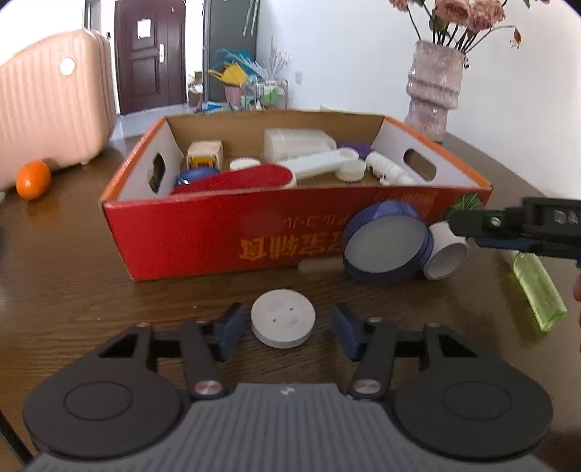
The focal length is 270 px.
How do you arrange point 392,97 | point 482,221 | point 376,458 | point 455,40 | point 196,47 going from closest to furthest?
point 376,458, point 482,221, point 455,40, point 392,97, point 196,47

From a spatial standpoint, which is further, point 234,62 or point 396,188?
point 234,62

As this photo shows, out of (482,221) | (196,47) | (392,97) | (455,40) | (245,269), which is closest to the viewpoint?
(482,221)

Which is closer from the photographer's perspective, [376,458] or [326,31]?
[376,458]

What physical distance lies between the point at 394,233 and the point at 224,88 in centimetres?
283.9

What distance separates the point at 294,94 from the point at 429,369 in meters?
2.00

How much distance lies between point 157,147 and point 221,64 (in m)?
2.66

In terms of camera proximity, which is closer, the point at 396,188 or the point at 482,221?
the point at 482,221

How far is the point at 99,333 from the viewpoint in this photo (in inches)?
5.69

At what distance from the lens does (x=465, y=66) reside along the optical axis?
427 mm

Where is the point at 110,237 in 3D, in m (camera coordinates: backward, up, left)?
(-0.219, 0.004, 0.171)

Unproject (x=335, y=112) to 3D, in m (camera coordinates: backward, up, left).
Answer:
(-0.348, 0.183, -0.066)

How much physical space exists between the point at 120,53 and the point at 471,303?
16.200 ft

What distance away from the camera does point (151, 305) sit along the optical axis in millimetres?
169

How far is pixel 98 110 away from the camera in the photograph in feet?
1.00

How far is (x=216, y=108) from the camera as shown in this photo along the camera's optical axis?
2.48 m

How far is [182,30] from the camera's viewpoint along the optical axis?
3.04 metres

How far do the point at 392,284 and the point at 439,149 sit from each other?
18.9 cm

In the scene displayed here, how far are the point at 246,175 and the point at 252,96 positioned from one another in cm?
199.8

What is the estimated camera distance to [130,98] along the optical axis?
3435 mm

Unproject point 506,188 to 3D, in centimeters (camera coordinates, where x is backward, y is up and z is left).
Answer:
(-39.9, 10.5, -43.0)

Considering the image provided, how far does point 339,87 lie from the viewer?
123.7cm

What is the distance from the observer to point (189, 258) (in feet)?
0.58
